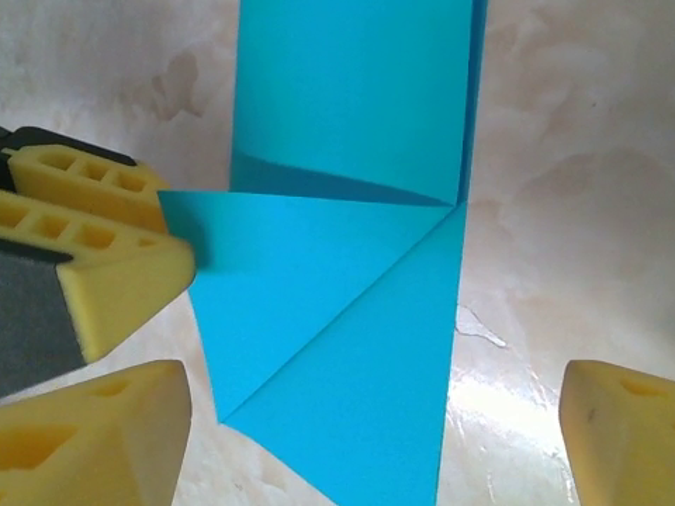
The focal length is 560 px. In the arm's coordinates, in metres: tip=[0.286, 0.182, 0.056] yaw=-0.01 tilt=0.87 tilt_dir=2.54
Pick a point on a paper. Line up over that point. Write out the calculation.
Paper: pixel (324, 293)
Spot straight below the gripper: (517, 333)
Offset right in the image ≈ -0.062 m
Offset up in the image ≈ 0.000 m
Image right, in the arm's axes = (cos(yaw), sin(yaw)) = (cos(-0.01), sin(-0.01)) = (1.000, -0.010)
Image up, in the arm's axes = (-sin(yaw), cos(yaw)) = (0.010, 1.000)
Move = offset right · image right + offset up · image up = -0.062 · (1.000, -0.010) + 0.000 · (0.010, 1.000) = (-0.062, 0.001) m
Target = tip + move = (0.286, 0.182) + (-0.062, 0.001) = (0.224, 0.183) m
Length of the move = √((-0.062)² + 0.001²) = 0.062 m
Lined up to begin with (within 0.02 m)? 0.062 ≥ 0.02, so no
